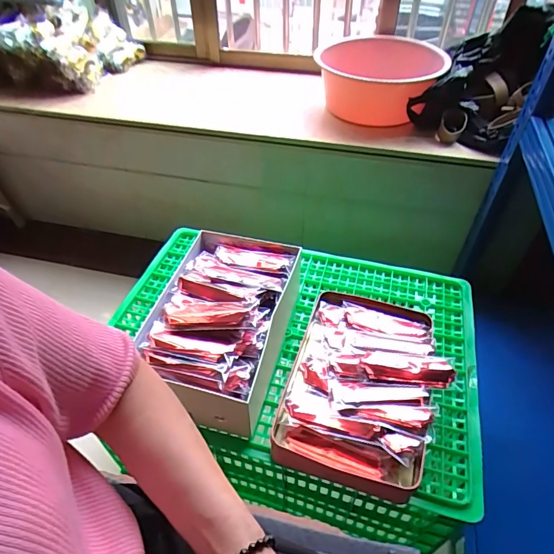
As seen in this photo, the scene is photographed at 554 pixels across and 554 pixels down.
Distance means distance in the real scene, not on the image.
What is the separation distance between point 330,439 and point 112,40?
66.92 inches

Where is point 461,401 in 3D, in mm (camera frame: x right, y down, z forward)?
(295, 199, 644)

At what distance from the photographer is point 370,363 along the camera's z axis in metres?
0.605

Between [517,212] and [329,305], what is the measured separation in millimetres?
559

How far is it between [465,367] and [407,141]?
0.649 meters

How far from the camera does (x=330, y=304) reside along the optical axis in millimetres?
717

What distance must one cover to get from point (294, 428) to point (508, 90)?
96.5 cm

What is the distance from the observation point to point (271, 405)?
64.4 centimetres

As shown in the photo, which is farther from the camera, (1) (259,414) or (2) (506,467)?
(2) (506,467)

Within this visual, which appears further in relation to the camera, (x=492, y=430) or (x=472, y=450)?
(x=492, y=430)

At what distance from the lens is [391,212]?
3.797 feet

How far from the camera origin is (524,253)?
1.044 metres

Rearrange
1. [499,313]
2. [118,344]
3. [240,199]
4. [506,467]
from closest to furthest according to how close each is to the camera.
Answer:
[118,344]
[506,467]
[499,313]
[240,199]

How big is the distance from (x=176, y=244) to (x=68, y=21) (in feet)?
3.826

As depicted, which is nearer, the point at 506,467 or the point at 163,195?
the point at 506,467

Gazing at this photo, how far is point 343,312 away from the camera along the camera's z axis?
694mm

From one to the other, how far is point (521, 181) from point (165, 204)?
1.080 metres

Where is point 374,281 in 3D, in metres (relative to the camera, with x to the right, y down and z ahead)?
(0.197, 0.008, 0.819)

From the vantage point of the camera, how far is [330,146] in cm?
106.2

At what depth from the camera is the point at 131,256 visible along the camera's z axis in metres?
1.549

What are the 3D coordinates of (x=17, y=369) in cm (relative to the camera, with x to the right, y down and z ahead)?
(-14.9, 5.3, 23.1)

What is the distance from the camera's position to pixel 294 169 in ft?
3.670

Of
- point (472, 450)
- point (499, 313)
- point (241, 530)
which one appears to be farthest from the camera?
point (499, 313)
